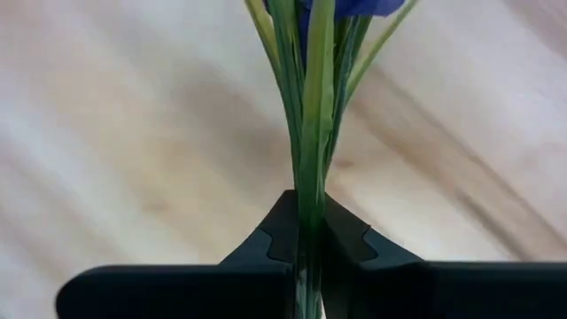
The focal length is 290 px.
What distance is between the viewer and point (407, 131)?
0.473 ft

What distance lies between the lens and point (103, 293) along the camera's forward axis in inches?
1.31

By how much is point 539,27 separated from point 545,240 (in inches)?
4.01

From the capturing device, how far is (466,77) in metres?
0.134

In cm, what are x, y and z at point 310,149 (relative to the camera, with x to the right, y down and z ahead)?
(0.9, -0.2, 9.2)

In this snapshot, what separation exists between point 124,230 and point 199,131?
0.090m

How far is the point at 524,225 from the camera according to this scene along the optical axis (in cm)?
14.2

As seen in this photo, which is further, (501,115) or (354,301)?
(501,115)

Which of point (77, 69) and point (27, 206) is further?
point (27, 206)

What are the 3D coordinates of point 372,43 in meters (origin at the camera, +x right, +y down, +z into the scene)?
(0.044, -0.055, 0.139)

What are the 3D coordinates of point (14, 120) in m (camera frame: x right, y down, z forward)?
(-0.179, -0.024, 0.190)

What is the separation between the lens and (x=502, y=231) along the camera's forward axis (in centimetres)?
14.5

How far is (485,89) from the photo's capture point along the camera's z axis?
13.4 centimetres

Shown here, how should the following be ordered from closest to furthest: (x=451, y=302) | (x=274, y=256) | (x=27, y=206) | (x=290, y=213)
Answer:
1. (x=451, y=302)
2. (x=274, y=256)
3. (x=290, y=213)
4. (x=27, y=206)

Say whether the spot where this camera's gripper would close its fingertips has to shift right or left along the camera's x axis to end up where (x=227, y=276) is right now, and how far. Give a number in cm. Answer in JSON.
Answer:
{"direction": "left", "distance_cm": 1.7}

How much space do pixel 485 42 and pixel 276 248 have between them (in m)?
0.136

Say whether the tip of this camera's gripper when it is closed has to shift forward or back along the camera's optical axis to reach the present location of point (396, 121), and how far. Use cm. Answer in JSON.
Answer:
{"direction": "forward", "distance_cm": 3.5}

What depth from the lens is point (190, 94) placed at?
16.3cm

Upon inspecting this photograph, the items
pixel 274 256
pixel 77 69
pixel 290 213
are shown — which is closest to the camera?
pixel 274 256

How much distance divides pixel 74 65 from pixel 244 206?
134mm

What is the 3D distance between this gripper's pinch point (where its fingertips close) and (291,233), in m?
0.039

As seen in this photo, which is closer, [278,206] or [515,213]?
[278,206]

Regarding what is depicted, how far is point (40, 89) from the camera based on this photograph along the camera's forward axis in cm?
18.1

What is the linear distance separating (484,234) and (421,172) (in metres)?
0.046

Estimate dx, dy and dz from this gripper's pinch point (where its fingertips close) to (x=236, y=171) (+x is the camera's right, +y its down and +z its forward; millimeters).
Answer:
(-36, -10, 57)

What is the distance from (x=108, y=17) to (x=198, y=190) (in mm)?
112

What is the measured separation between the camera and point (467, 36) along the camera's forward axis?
131 millimetres
